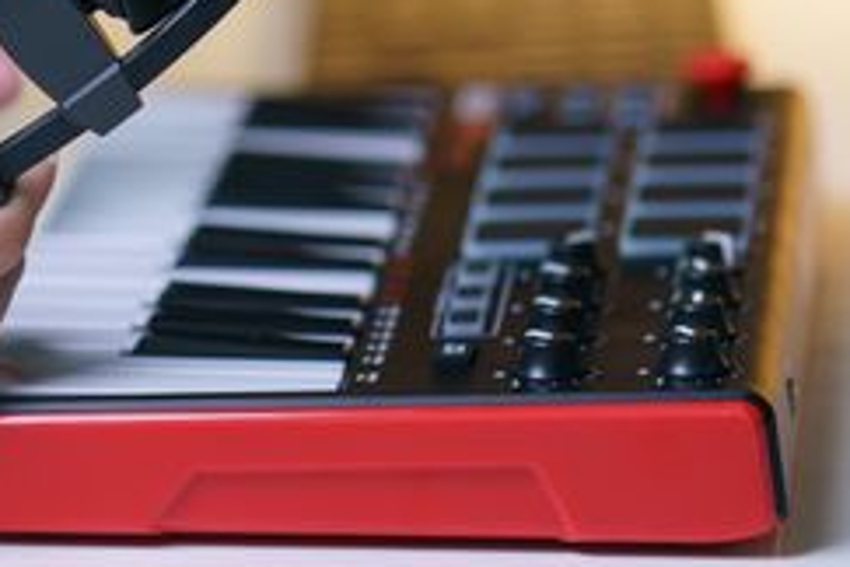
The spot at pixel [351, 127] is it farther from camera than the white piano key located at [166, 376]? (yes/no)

yes

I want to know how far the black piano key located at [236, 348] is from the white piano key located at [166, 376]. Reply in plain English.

The Euclidean distance from the black piano key located at [236, 348] to the white piano key located at [166, 376] measures 0.021 m.

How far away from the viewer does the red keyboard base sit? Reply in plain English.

Looking through the camera, the red keyboard base is about 1.046 m away.

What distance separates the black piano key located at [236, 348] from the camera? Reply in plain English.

The estimated depth of the black piano key located at [236, 348] from the camera is 1.099 m.

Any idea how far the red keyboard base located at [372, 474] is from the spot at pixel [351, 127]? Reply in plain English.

The actual distance between the red keyboard base located at [372, 474] and the spot at pixel [351, 127] is close to 0.279 m.

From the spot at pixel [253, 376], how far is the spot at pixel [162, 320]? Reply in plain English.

In the real scene, the spot at pixel [253, 376] and the spot at pixel [162, 320] are separated by 0.052 m, point to point.

